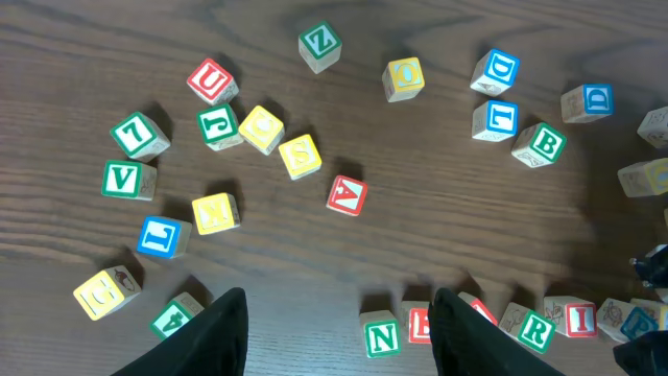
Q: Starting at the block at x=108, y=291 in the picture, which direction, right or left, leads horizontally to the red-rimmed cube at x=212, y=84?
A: right
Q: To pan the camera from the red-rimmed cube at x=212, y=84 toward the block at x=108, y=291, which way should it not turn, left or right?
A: right
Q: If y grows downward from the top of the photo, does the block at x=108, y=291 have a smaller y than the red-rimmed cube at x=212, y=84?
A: no
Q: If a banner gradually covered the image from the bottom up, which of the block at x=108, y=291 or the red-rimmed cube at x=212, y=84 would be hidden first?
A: the block
